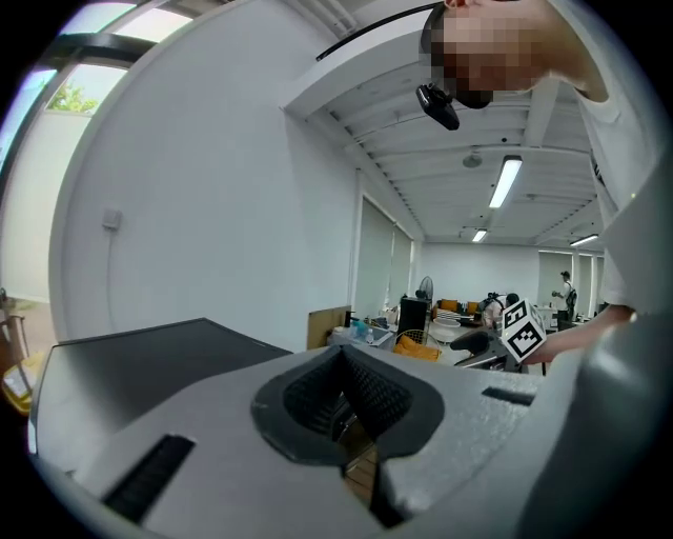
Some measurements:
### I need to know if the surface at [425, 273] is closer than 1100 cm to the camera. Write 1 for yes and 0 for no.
1

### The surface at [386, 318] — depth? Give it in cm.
Roughly 315.6 cm.

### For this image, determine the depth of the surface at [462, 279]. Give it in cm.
451.5 cm.

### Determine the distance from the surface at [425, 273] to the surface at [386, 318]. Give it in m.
Best guess: 3.169 m.

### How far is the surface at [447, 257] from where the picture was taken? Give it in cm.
Roughly 487.9 cm from the viewpoint.

